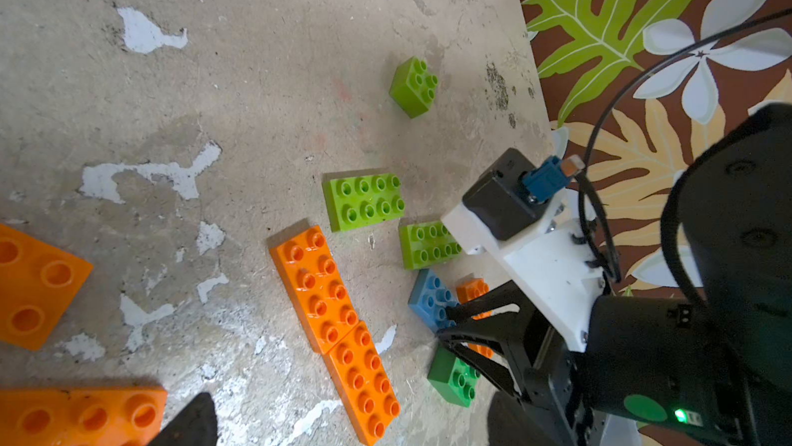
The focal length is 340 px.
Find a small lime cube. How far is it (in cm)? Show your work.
Position in the image: (414, 86)
Endpoints: (398, 66), (431, 106)
Apparent span = sqrt((431 - 398)^2 + (106 - 66)^2) = 52 px
Actual span ≈ 4.2 cm
Distance from the camera = focal length * actual span / apparent span = 340 * 4.2 / 52 = 27.5 cm
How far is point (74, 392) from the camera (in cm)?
12.2
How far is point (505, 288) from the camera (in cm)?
23.0
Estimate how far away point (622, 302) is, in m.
0.171
